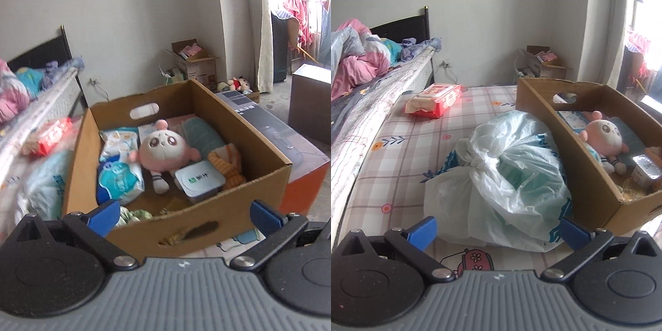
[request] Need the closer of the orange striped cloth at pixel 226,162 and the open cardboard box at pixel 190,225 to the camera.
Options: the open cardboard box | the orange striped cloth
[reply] the open cardboard box
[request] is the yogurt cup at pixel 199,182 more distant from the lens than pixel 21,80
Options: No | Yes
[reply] No
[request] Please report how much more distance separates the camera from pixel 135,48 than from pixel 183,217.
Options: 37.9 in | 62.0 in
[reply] 62.0 in
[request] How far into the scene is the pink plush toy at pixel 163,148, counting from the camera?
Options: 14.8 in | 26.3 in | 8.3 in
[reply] 14.8 in
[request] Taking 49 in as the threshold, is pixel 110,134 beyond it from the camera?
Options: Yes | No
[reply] No
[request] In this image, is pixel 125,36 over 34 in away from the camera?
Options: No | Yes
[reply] Yes
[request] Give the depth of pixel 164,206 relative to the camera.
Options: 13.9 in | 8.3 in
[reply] 13.9 in
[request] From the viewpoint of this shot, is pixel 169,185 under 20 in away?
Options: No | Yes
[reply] Yes
